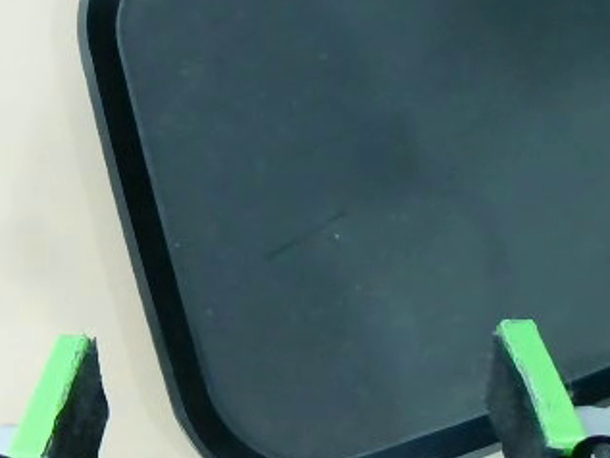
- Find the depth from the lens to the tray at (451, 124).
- It's 29.1 centimeters away.
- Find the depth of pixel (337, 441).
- It's 28.2 centimeters away.
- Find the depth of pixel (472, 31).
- It's 29.3 centimeters away.
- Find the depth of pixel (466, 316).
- It's 28.7 centimeters away.
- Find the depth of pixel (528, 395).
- It's 11.6 centimeters away.
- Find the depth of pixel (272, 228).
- It's 28.4 centimeters away.
